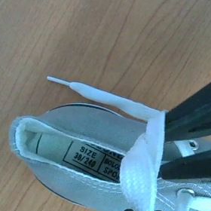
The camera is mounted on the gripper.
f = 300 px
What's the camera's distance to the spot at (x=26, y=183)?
21.6 centimeters
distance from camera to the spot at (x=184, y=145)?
14.7 centimeters
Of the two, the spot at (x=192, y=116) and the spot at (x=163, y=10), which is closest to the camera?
The spot at (x=192, y=116)
